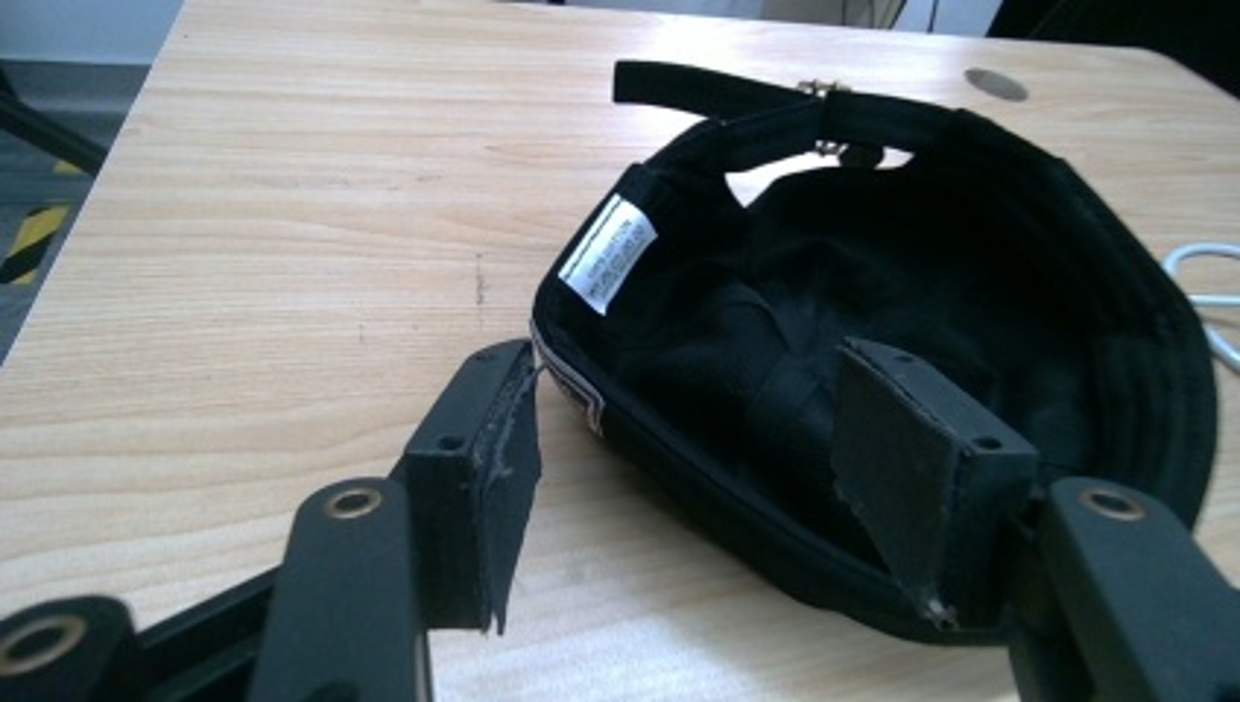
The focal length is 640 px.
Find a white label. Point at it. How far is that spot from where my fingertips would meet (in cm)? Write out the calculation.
Where the fingertips would meet: at (674, 393), depth ≈ 11.4 cm
White label: at (618, 238), depth ≈ 17.9 cm
Forward = object depth - fingertip depth = 17.9 - 11.4 = 6.5 cm
Right of the fingertips ≈ -1.0 cm
Down from the fingertips ≈ -3.9 cm
Straight-line distance = sqrt(forward^2 + right^2 + down^2) = sqrt(6.5^2 + (-1.0)^2 + (-3.9)^2) = 7.6 cm
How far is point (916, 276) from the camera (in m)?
0.257
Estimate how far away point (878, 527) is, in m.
0.089
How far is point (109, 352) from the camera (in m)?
0.208
